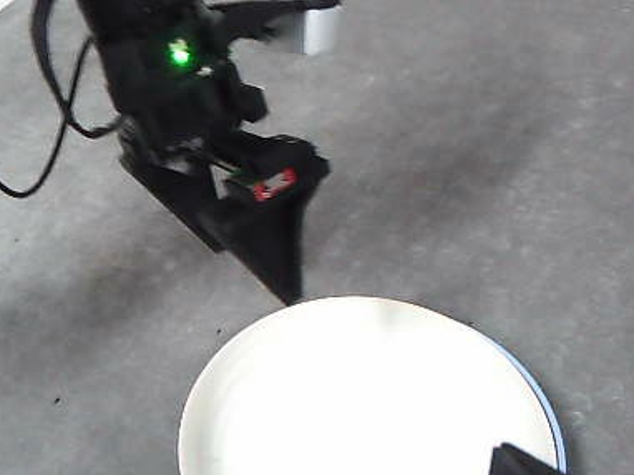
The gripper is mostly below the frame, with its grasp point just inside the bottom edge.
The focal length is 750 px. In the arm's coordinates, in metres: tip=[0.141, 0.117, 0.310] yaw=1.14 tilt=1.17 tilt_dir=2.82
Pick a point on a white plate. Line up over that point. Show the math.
White plate: pixel (367, 460)
Where the gripper would land: below the picture
Offset right in the picture ≈ 0.019 m
Offset up in the picture ≈ 0.169 m
Picture right, in the arm's axes = (cos(yaw), sin(yaw)) = (cos(1.14), sin(1.14)) = (0.418, 0.909)
Picture up, in the arm's axes = (-sin(yaw), cos(yaw)) = (-0.909, 0.418)
Move = offset right × picture right + offset up × picture up = 0.019 × (0.418, 0.909) + 0.169 × (-0.909, 0.418) = (-0.146, 0.088) m
New position = tip + move = (0.141, 0.117) + (-0.146, 0.088) = (-0.005, 0.205) m
Distance to move = √((-0.146)² + 0.088²) = 0.170 m
Lined up already (within 0.02 m)? 0.170 ≥ 0.02, so no
